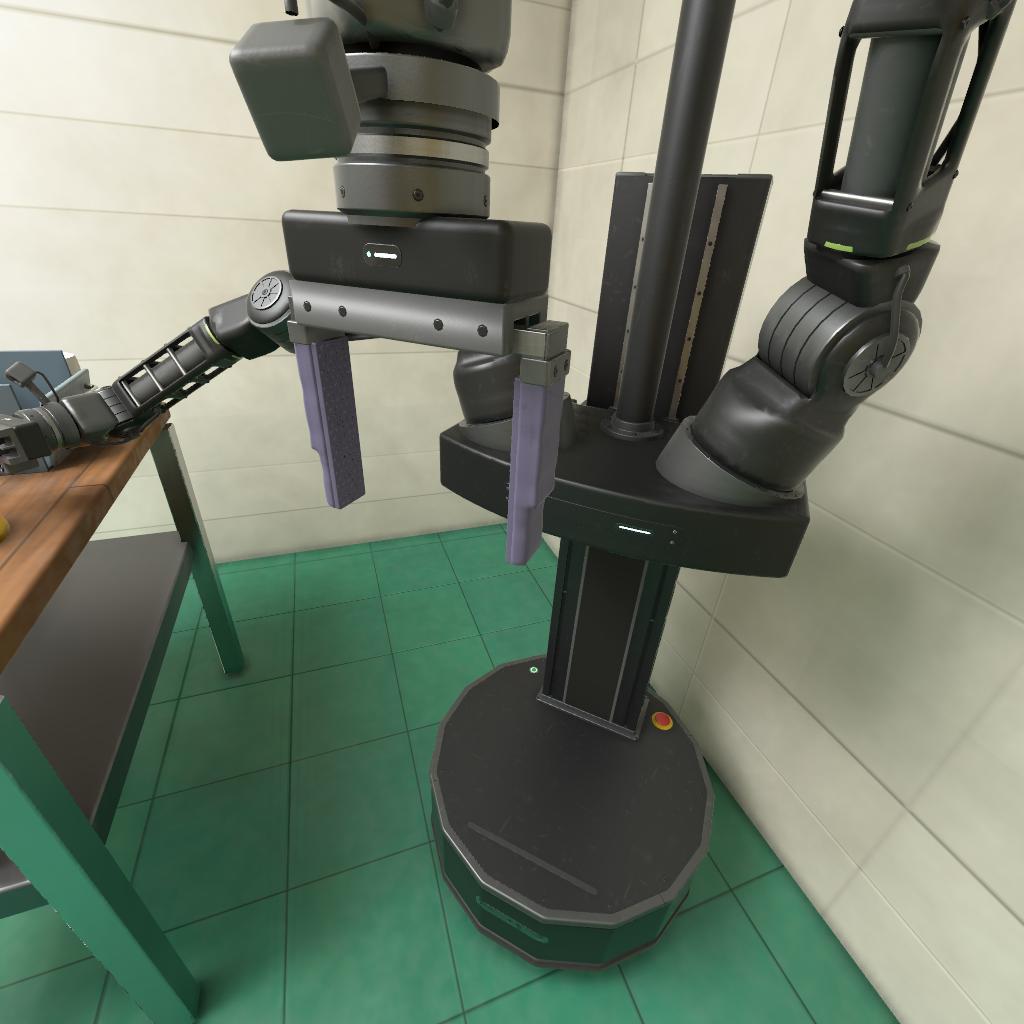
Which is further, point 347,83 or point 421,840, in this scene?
point 421,840

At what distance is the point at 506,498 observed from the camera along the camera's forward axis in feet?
2.033

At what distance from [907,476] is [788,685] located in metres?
0.504

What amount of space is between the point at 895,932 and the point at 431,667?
1194 millimetres

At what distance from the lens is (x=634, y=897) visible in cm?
84.0

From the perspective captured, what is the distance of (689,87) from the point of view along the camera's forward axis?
0.510 m

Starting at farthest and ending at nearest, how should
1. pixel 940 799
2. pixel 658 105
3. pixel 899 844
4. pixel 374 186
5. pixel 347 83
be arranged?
1. pixel 658 105
2. pixel 899 844
3. pixel 940 799
4. pixel 374 186
5. pixel 347 83

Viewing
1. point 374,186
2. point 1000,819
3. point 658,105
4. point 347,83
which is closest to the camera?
point 347,83

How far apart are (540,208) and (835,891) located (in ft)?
6.738

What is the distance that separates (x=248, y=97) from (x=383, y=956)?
127.6cm

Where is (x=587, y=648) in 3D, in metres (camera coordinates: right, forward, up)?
(0.160, 1.050, -0.289)

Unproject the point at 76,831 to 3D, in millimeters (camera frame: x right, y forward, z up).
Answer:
(-525, 598, -385)

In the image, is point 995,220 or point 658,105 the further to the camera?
point 658,105

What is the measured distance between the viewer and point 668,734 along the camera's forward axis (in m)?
1.118

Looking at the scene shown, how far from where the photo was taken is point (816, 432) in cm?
49.2

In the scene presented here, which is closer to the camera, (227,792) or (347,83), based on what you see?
(347,83)

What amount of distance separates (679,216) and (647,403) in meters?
0.219

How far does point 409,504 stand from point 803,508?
5.815 ft

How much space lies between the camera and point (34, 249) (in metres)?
1.360

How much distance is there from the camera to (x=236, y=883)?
1.040 metres

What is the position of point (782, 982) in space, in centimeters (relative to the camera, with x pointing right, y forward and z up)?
(51.7, 94.8, -90.0)

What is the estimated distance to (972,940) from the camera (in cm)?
77.5

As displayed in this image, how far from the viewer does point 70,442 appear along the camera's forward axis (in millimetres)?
729
